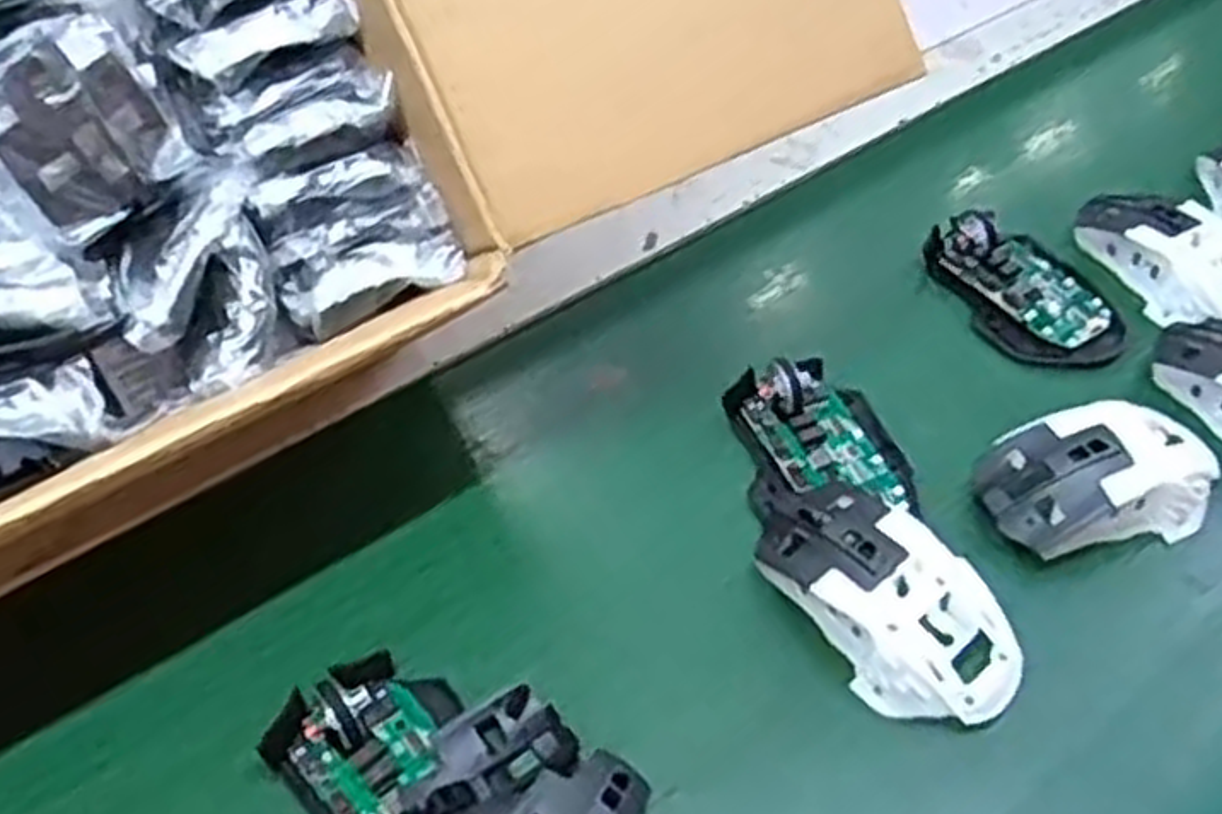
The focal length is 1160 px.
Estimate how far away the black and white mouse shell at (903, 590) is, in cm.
47.2
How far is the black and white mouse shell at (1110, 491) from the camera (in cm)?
51.9
